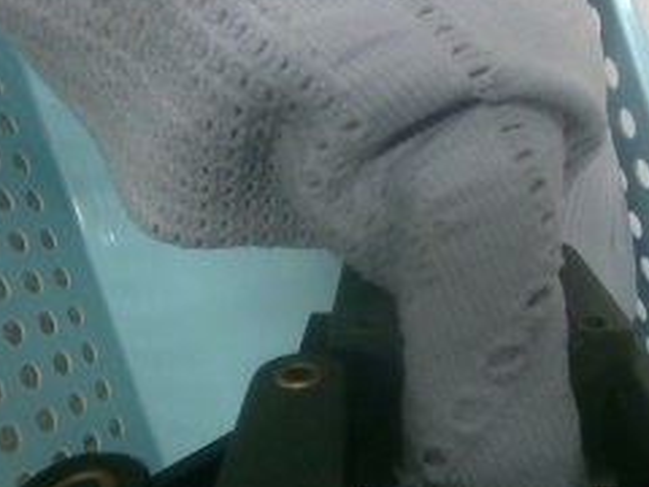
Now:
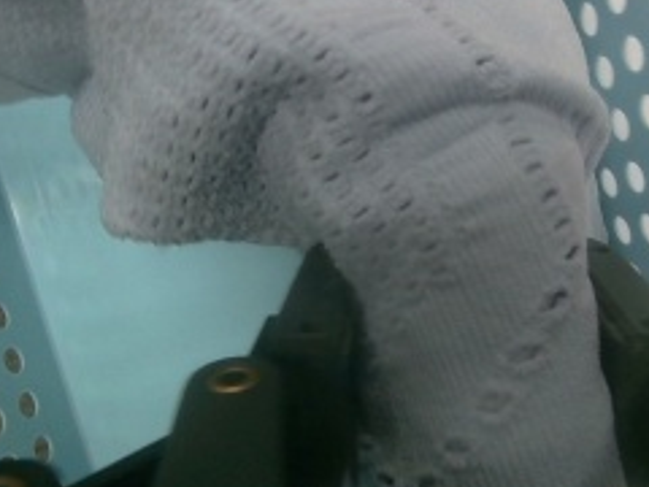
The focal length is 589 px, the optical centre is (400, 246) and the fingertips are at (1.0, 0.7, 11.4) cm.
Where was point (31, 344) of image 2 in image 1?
[101, 338]
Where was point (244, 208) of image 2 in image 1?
[269, 219]
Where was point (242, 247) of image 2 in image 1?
[277, 252]
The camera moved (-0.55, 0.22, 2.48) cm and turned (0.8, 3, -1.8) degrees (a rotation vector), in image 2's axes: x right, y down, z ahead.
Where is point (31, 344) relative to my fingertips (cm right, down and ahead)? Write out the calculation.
In image 1: (101, 338)
Lens distortion: small
With the camera's turn undone = (101, 338) rotated by (-0.8, -3, 1.8) degrees = (57, 339)
Shift in x = 57 - 31 = 26 px
Pixels from centre = 57 - 400 = -343 px
Depth = (focal length * move right - pixels from centre * move ahead) / shift = (589 * (-0.55) - (-343) * 2.48) / 26 = (-323.95 - (-850.64)) / 26 = 526.69 / 26 = 20.3 cm
Right of the camera ≈ -12.9 cm
Down from the camera ≈ 3.4 cm
From the fingertips = (right, down, depth) - fingertips = (-12.9, 3.4, 20.3) - (1.0, 0.7, 11.4) = (-13.9, 2.7, 8.9) cm
Between the fingers? no
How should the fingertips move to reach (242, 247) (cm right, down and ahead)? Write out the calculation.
In image 1: (277, 252)
Lens distortion: small
With the camera's turn undone = (277, 252) rotated by (-0.8, -3, 1.8) degrees = (244, 256)
Shift in y = 256 - 247 = 9 px, too small to triangulate
Depth by eye ≈ 20.7 cm
Right of the camera = (x - centre x) * depth / focal length = (242 - 400) * 20.7 / 589 = -5.6 cm
Down from the camera = (y - centre y) * depth / focal length = (247 - 246) * 20.7 / 589 = 0.0 cm
From the fingertips = (right, down, depth) - fingertips = (-5.6, 0.0, 20.7) - (1.0, 0.7, 11.4) = (-6.6, -0.7, 9.3) cm
Between the fingers? no
